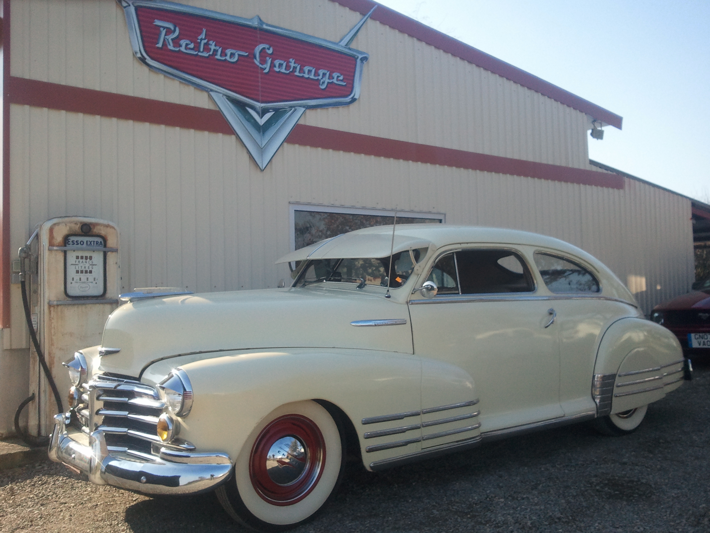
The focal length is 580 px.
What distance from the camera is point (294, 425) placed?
2.99m

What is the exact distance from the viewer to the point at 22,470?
13.7 ft

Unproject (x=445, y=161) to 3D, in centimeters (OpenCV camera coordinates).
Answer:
(124, -144, 792)

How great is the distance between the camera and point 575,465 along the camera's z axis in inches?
153

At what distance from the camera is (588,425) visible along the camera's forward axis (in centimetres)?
486

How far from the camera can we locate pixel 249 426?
2.73 metres

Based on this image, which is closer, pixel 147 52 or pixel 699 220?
pixel 147 52

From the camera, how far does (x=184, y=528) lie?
117 inches

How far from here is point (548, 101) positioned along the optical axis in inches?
369

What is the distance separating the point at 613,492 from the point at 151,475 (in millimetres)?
2597

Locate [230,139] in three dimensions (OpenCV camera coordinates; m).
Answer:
(-1.33, -1.35, 6.16)

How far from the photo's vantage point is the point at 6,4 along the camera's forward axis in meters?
4.96

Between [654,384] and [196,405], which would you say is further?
[654,384]

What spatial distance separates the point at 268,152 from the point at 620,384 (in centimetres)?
417

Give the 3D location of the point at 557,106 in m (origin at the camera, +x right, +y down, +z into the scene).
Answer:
(3.34, -2.64, 9.52)

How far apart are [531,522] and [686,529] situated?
2.46 ft

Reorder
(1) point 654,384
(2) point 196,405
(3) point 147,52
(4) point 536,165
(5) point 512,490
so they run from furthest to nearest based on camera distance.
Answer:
1. (4) point 536,165
2. (3) point 147,52
3. (1) point 654,384
4. (5) point 512,490
5. (2) point 196,405

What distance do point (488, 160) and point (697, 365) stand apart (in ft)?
13.1

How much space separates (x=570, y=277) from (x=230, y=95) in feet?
13.0

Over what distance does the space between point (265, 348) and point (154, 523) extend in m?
1.10

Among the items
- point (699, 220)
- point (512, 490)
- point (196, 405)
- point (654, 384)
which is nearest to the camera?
point (196, 405)

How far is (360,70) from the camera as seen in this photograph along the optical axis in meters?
7.18

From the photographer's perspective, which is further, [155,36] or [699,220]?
[699,220]
